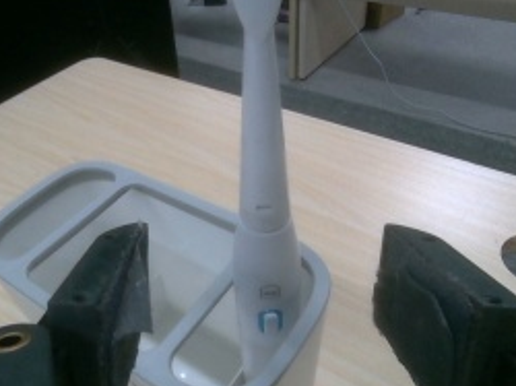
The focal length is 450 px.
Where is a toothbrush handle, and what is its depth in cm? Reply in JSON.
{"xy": [267, 256], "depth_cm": 13.9}
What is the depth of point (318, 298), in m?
0.161
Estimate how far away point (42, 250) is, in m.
0.191
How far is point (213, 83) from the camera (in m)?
1.764
